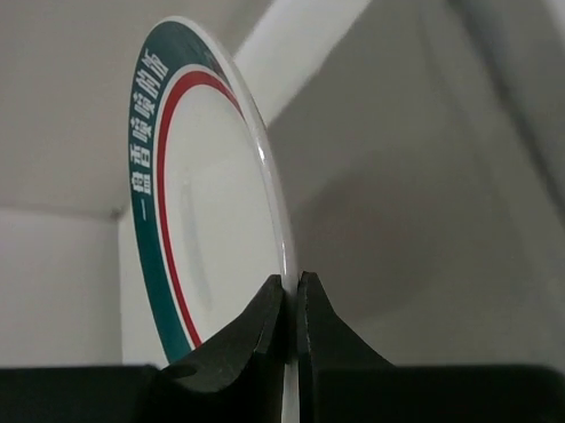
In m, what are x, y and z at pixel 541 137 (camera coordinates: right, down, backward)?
(0.128, -0.037, -0.216)

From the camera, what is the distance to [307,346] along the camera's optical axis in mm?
86

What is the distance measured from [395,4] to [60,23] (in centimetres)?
36.7

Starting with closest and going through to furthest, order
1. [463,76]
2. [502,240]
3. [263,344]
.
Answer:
[263,344]
[502,240]
[463,76]

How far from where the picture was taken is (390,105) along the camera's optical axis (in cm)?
29.9

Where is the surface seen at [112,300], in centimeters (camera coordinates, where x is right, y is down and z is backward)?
(-31.7, 16.7, -86.1)

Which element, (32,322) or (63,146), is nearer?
(63,146)

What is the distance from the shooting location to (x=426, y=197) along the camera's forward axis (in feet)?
0.900

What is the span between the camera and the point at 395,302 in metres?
0.287

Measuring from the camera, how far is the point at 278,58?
44.0 centimetres

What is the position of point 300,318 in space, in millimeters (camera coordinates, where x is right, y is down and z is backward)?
(4, 25, -105)

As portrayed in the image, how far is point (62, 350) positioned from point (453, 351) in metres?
0.731

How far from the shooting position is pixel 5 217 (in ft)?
2.688

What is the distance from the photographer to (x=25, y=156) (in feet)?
2.305

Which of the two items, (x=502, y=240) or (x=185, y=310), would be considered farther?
(x=185, y=310)

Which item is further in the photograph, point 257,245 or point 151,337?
point 151,337

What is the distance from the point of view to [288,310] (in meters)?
0.109

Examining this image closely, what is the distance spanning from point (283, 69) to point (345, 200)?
6.67 inches

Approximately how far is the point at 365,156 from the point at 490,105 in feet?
0.314

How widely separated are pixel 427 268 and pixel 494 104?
101 mm

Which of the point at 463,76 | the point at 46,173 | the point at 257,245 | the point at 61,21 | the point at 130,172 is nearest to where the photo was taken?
the point at 257,245

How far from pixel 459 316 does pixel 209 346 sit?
0.200 metres

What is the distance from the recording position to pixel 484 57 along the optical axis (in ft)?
0.801
